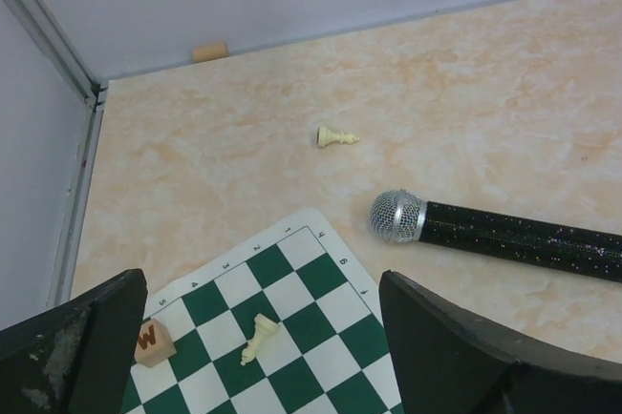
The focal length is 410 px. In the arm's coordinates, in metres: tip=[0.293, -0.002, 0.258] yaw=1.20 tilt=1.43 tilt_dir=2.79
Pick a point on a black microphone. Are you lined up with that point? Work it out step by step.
Black microphone: at (608, 257)
Spot straight below the gripper: (314, 400)
Offset right in the image ≈ 0.247 m
Offset up in the image ≈ 0.093 m
Image right, in the arm's axes = (cos(yaw), sin(yaw)) = (cos(1.20), sin(1.20)) = (0.362, 0.932)
Image up, in the arm's axes = (-sin(yaw), cos(yaw)) = (-0.932, 0.362)
Move = offset right × image right + offset up × image up = 0.247 × (0.362, 0.932) + 0.093 × (-0.932, 0.362) = (0.003, 0.264) m
Target = tip + move = (0.293, -0.002) + (0.003, 0.264) = (0.296, 0.262) m
Length of the move = √(0.003² + 0.264²) = 0.264 m
Lined up (within 0.02 m)? 0.264 ≥ 0.02, so no
